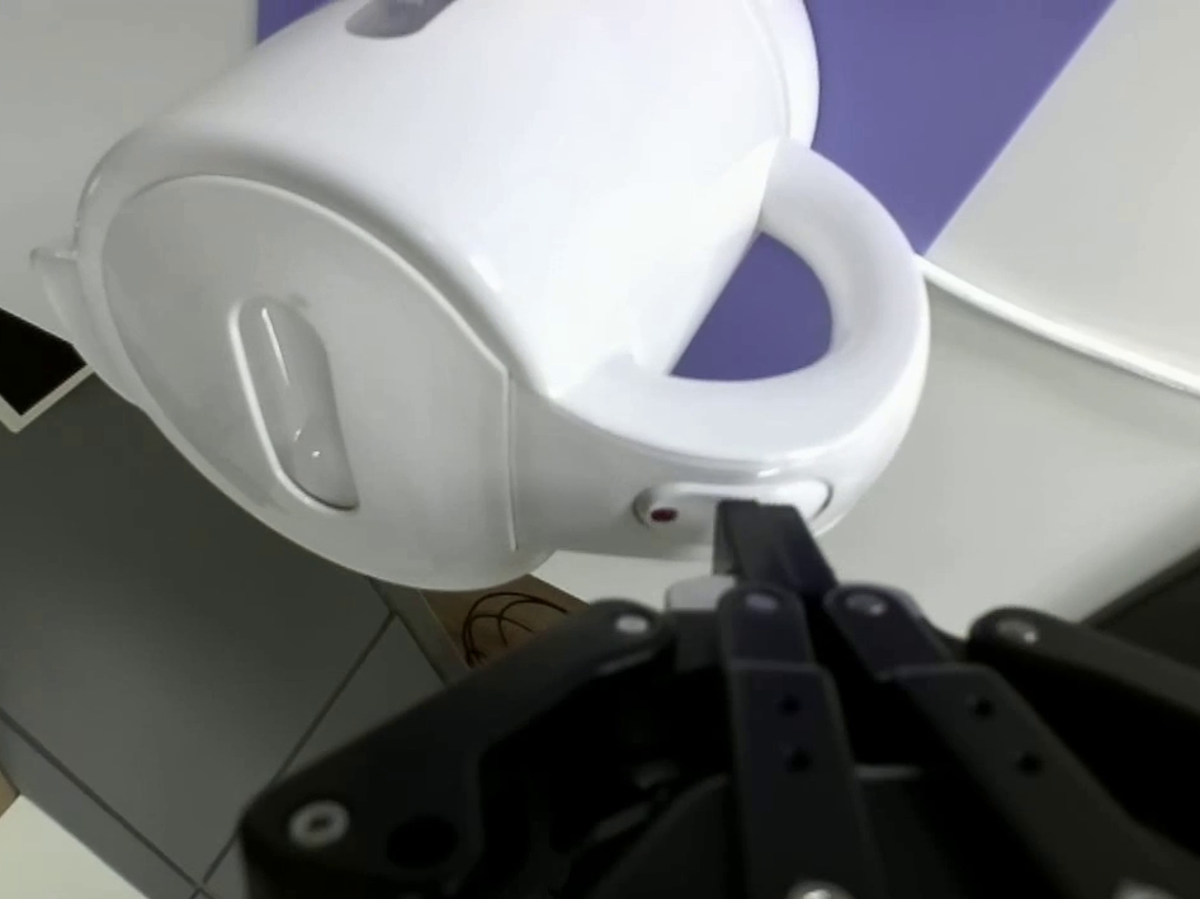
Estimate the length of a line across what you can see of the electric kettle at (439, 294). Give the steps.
Real size ≈ 20.2 cm
Opposite edges: (51, 294), (924, 294)
Size in the image = 924 - 51 = 873 px
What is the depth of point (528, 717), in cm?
10.1
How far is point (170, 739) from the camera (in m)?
1.503
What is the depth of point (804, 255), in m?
0.248
